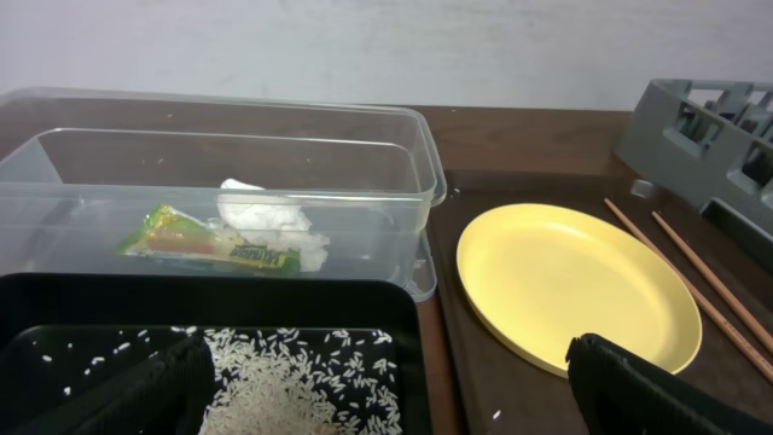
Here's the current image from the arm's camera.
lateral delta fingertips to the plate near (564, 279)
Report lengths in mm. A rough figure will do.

Right by 148 mm.

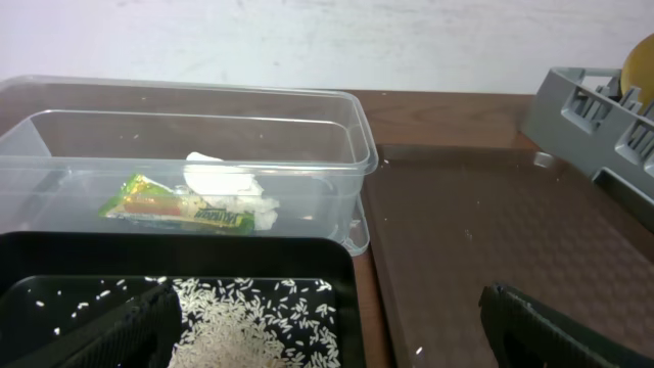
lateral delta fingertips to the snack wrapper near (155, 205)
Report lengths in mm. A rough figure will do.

Left by 132 mm.

